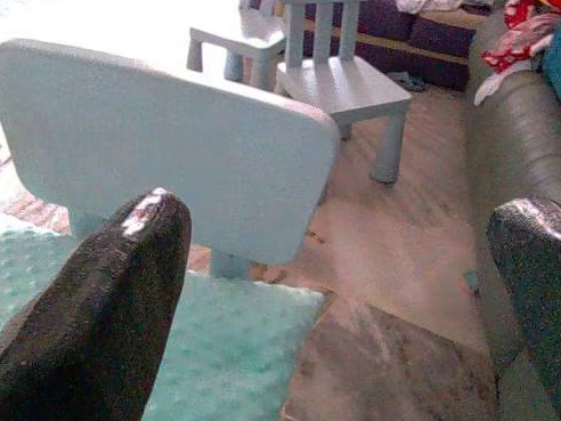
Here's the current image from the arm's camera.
[INFO] depth of the point at column 115, row 248: 7.4 centimetres.
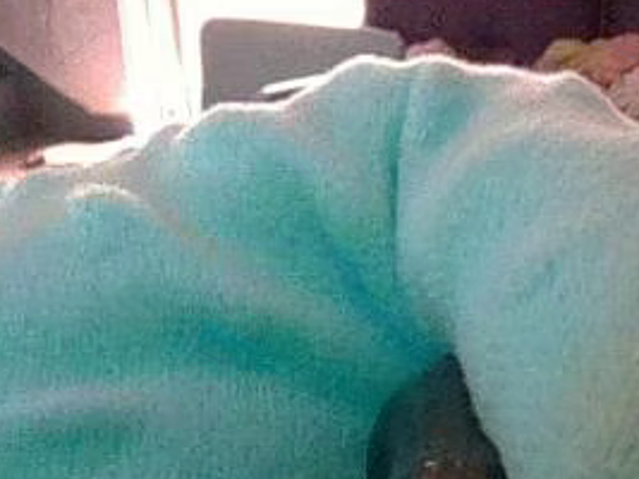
[INFO] depth of the point at column 197, row 432: 10.1 centimetres.
